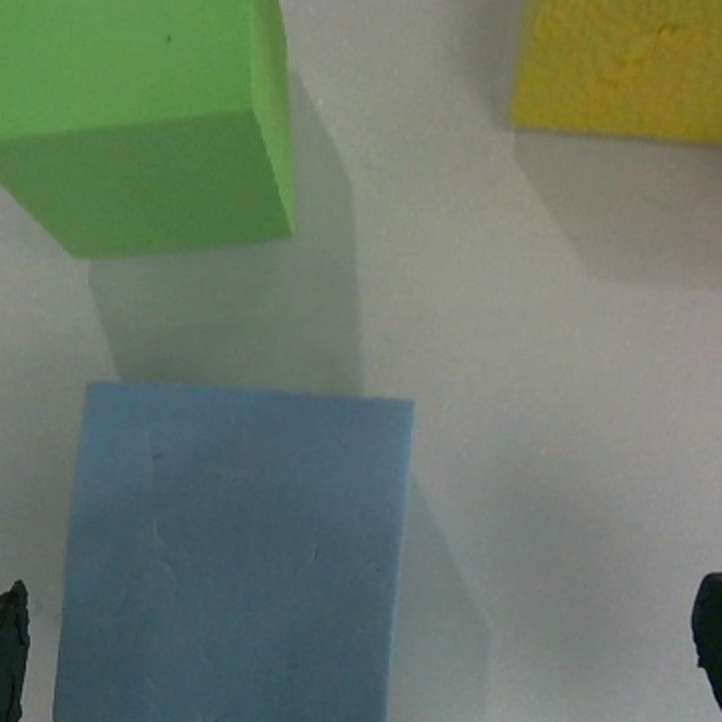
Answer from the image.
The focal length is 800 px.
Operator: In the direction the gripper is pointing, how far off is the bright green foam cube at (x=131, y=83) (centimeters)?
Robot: Around 9.4 centimeters forward.
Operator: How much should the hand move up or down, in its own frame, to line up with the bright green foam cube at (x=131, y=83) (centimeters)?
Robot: Shift 4.9 centimeters up.
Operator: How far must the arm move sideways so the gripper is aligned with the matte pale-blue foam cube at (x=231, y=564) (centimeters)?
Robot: It comes to 1.3 centimeters to the left.
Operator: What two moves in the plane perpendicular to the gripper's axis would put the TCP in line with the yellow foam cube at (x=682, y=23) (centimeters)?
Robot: It's 7.8 centimeters to the right and 6.0 centimeters up in the gripper's frame.
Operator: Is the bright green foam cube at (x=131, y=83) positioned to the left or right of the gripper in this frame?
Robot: Left.
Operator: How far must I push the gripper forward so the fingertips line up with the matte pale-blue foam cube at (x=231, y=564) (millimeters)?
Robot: Still 28 millimeters.
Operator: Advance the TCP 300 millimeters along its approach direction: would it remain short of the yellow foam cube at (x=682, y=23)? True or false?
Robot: false
